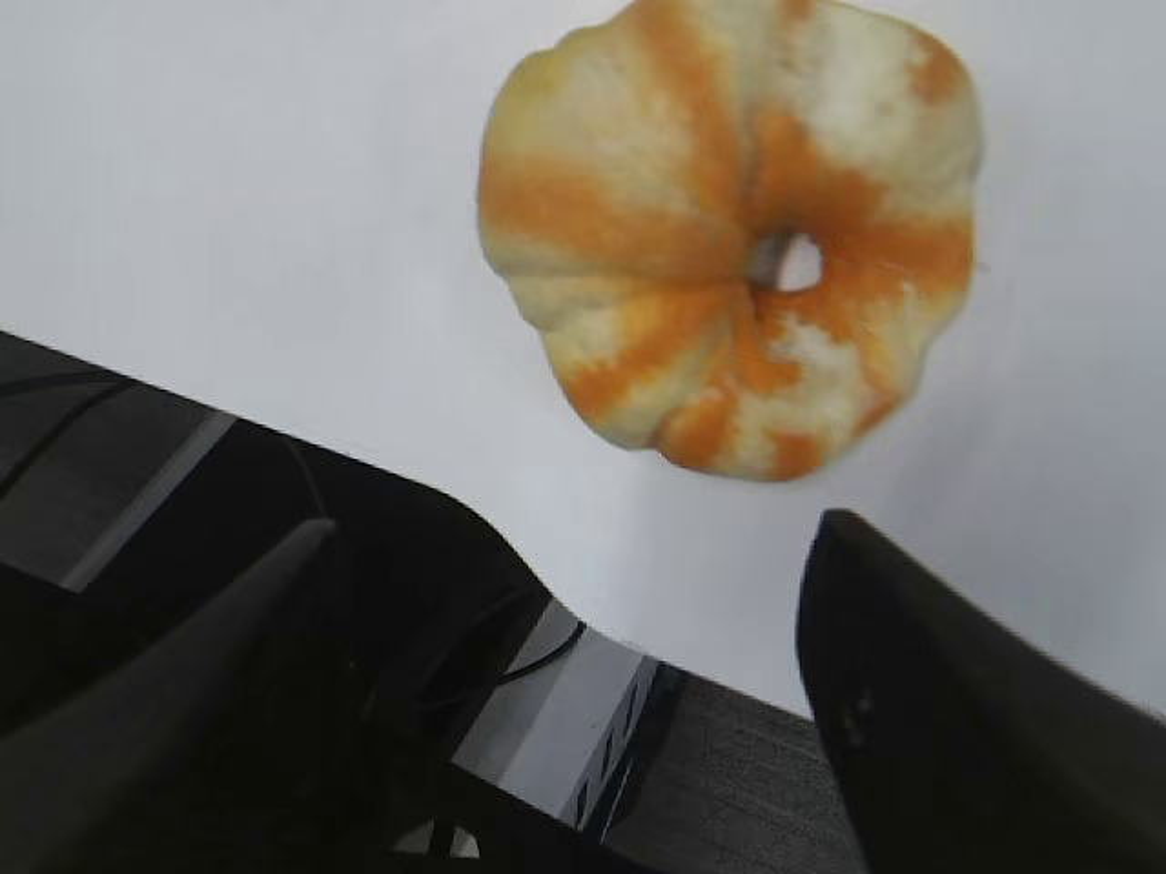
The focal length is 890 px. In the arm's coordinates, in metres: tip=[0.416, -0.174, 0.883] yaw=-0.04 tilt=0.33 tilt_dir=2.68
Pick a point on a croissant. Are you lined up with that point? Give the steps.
Croissant: pixel (718, 219)
Where the gripper would land: (664, 447)
Error right in the picture: about 0.009 m
Error up in the picture: about 0.044 m
Picture right, in the arm's axes = (cos(yaw), sin(yaw)) = (cos(-0.04), sin(-0.04)) = (0.999, -0.040)
Picture up, in the arm's axes = (-sin(yaw), cos(yaw)) = (0.040, 0.999)
Move = error right * picture right + error up * picture up = 0.009 * (0.999, -0.040) + 0.044 * (0.040, 0.999) = (0.011, 0.044) m
Target = tip + move = (0.416, -0.174) + (0.011, 0.044) = (0.427, -0.130) m
Distance to move = sqrt(0.011^2 + 0.044^2) = 0.045 m
Lined up (within 0.02 m)? 0.045 >= 0.02, so no
